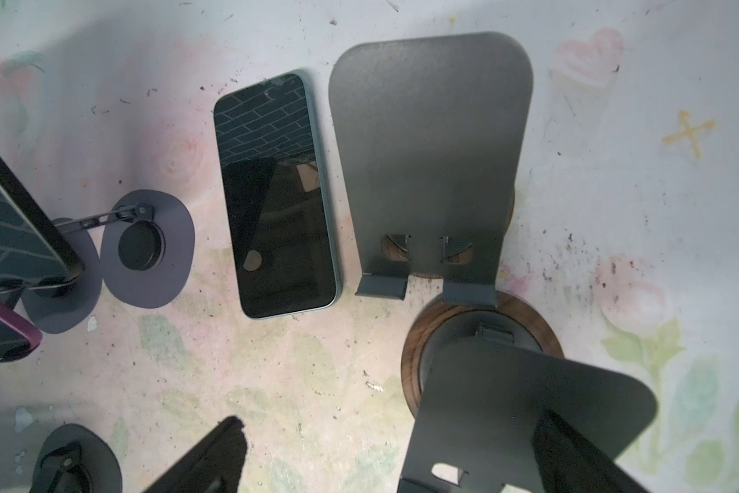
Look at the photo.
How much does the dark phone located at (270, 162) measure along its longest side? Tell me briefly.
I'd say 147 mm.

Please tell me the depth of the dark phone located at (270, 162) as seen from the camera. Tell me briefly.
About 201 mm from the camera.

